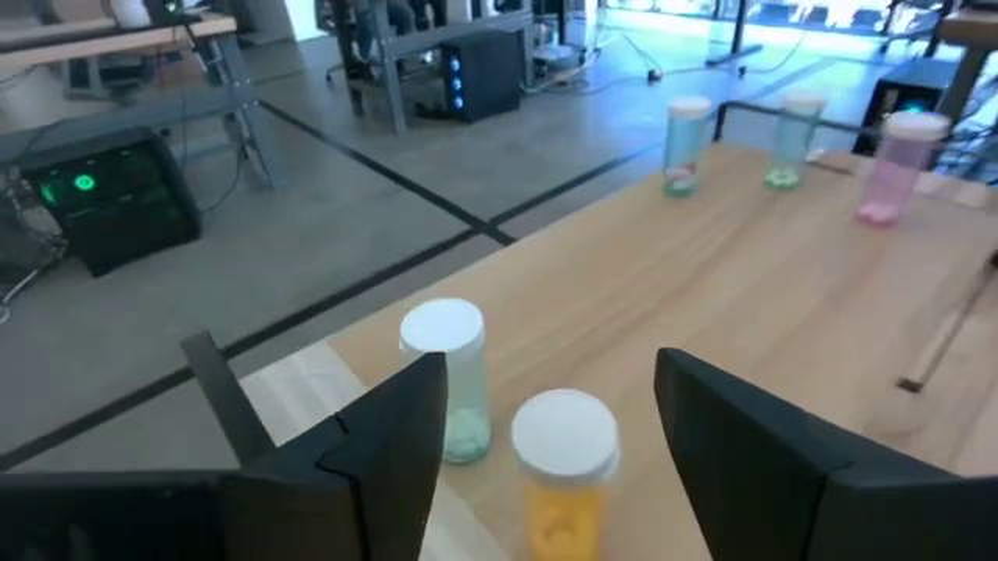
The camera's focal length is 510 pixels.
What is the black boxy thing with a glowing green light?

A desktop computer tower

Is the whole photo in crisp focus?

No, the photo is somewhat soft, and the background looks blurry.

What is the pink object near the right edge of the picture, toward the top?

It is a translucent pink bottle with a white lid.

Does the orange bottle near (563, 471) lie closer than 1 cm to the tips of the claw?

Nope.

